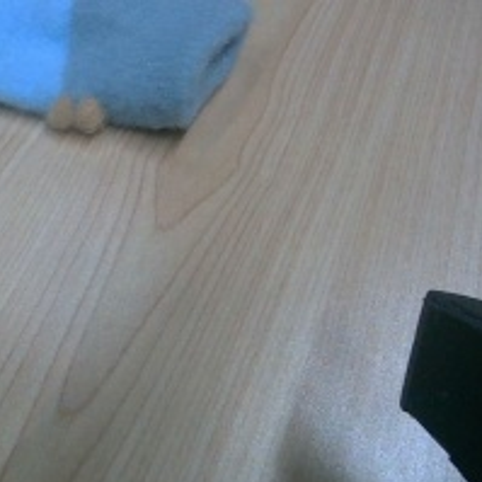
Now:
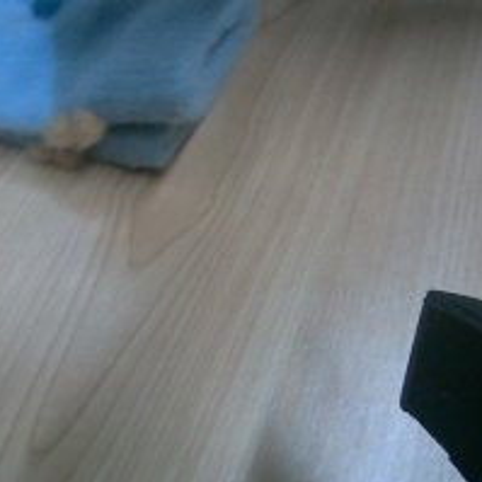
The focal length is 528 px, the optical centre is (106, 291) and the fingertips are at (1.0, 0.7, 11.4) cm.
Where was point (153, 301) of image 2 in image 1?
[181, 261]
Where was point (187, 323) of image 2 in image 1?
[217, 282]
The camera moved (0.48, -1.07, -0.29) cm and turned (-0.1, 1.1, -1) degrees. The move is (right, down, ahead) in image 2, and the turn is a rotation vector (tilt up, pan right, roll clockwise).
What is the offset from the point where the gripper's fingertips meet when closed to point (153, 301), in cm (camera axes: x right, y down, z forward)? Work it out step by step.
In image 1: (181, 261)
Lens distortion: small
Corrected for the turn = (181, 261) rotated by (0.1, -1.1, 1) degrees = (171, 261)
Parallax in y = 261 - 301 = -40 px
Pixels from centre = 261 - 291 = -30 px
Depth = (focal length × move down - pixels from centre × move ahead) / parallax = (528 × (-1.07) - (-30) × (-0.29)) / (-40) = (-564.96 - 8.7) / (-40) = -573.66 / (-40) = 14.3 cm
Right of the camera = (x - centre x) × depth / focal length = (153 - 106) × 14.3 / 528 = 1.3 cm
Down from the camera = (y - centre y) × depth / focal length = (301 - 291) × 14.3 / 528 = 0.3 cm
From the fingertips = (right, down, depth) - fingertips = (1.3, 0.3, 14.3) - (1.0, 0.7, 11.4) = (0.3, -0.4, 2.9) cm
Would the fingertips close on that exact spot? no
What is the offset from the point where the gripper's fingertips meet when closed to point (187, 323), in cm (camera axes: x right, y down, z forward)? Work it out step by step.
In image 1: (217, 282)
Lens distortion: small
Corrected for the turn = (217, 282) rotated by (0.1, -1.1, 1) degrees = (207, 283)
Parallax in y = 283 - 323 = -40 px
Pixels from centre = 283 - 291 = -8 px
Depth = (focal length × move down - pixels from centre × move ahead) / parallax = (528 × (-1.07) - (-8) × (-0.29)) / (-40) = (-564.96 - 2.32) / (-40) = -567.28 / (-40) = 14.2 cm
Right of the camera = (x - centre x) × depth / focal length = (187 - 106) × 14.2 / 528 = 2.2 cm
Down from the camera = (y - centre y) × depth / focal length = (323 - 291) × 14.2 / 528 = 0.9 cm
From the fingertips = (right, down, depth) - fingertips = (2.2, 0.9, 14.2) - (1.0, 0.7, 11.4) = (1.2, 0.2, 2.8) cm
Would the fingertips close on that exact spot? no
